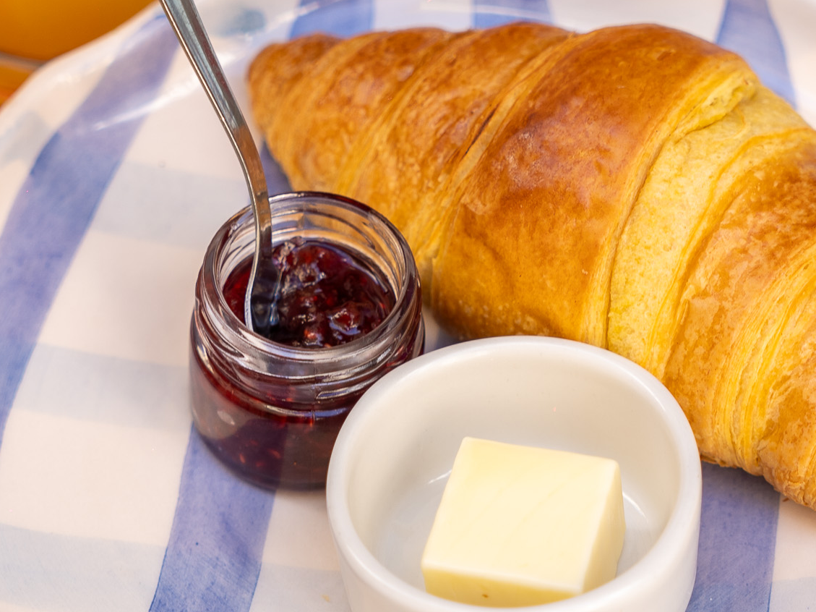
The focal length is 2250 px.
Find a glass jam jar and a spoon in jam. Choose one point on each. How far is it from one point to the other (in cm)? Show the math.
Glass jam jar: pixel (282, 379), depth ≈ 40.4 cm
Spoon in jam: pixel (209, 81), depth ≈ 42.1 cm
Gap in the image plane ≈ 5.6 cm
Depth gap = 42.1 − 40.4 = 1.7 cm
Total distance = √(gap in the image plane² + depth gap²) = √(5.6² + 1.7²) = 5.9 cm
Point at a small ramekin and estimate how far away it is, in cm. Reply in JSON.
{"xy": [515, 413], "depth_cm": 41.4}
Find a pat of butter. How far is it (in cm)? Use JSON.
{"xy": [525, 526], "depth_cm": 38.1}
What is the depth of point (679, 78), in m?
0.417
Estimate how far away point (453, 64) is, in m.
0.440
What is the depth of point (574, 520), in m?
0.380
